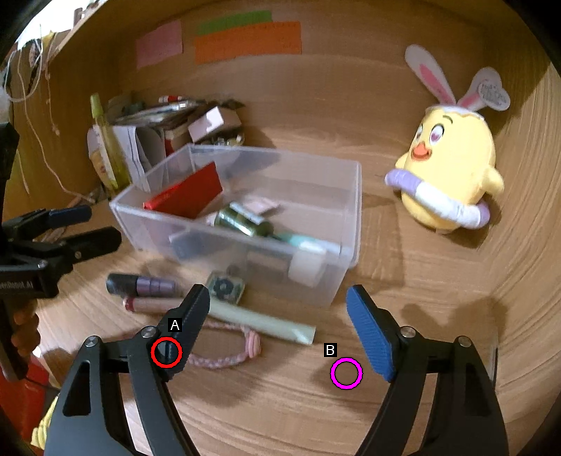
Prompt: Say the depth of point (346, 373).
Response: Its depth is about 14.3 cm.

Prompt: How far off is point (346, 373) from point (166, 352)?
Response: That's roughly 14.6 cm.

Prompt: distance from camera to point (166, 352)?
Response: Close to 6.0 cm.

